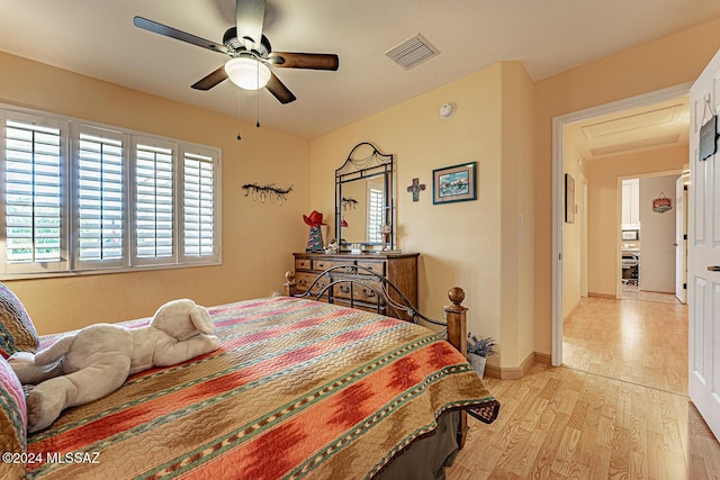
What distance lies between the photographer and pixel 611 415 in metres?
1.92

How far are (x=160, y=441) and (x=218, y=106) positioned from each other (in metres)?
3.26

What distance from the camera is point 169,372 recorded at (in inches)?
38.1

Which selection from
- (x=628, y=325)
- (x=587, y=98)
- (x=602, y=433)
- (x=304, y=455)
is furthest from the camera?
(x=628, y=325)

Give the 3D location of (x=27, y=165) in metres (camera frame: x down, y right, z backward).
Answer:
(-0.57, -2.56, -2.29)

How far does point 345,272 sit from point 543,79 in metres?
2.59

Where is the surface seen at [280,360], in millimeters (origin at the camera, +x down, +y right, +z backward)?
(429, -283, -1059)

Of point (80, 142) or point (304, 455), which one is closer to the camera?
point (304, 455)

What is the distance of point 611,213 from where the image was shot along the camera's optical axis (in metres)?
5.27

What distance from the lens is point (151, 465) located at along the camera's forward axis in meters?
0.60

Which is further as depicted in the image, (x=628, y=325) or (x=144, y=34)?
(x=628, y=325)

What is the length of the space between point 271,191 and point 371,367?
10.3ft

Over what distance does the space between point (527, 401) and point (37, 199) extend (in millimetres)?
3974

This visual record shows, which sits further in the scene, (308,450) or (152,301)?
(152,301)

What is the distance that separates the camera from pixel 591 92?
2.47m

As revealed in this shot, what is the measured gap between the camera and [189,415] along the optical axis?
0.74 metres

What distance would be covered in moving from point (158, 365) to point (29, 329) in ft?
2.40

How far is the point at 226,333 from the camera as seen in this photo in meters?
1.37

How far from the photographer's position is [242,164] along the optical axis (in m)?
3.50

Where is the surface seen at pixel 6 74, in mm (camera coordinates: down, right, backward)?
(-1230, -2631, -2209)

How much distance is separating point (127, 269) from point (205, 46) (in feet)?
7.00

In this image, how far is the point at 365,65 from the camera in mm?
2455

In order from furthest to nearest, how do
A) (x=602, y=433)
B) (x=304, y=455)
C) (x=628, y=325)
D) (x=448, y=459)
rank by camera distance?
(x=628, y=325) > (x=602, y=433) > (x=448, y=459) > (x=304, y=455)
